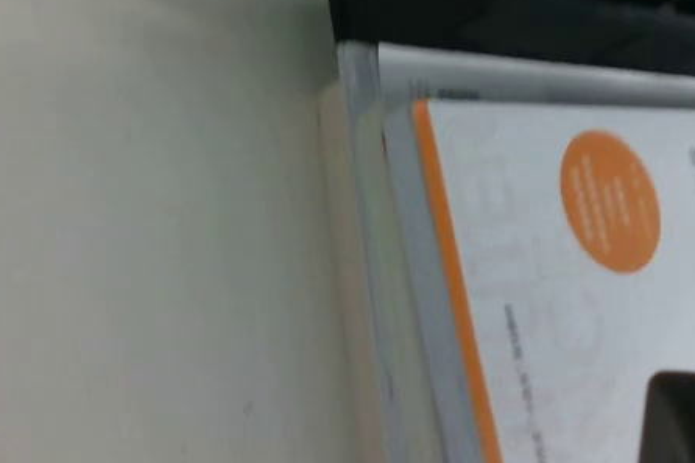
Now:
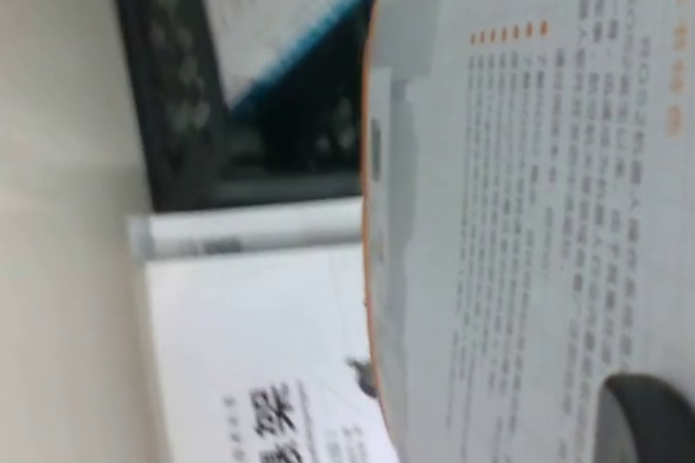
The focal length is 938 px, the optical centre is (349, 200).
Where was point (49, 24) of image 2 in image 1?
out of view
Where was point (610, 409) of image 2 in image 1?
on the gripper
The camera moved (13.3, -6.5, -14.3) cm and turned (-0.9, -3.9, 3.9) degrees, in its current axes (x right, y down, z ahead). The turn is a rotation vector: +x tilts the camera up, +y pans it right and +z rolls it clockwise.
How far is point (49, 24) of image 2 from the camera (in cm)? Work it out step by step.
Same point in image 1: out of view, so can't triangulate
Estimated depth ≈ 53.0 cm
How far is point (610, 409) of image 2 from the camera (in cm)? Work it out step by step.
Same point in image 1: it moves with the camera, so can't triangulate
Estimated depth ≈ 10.6 cm
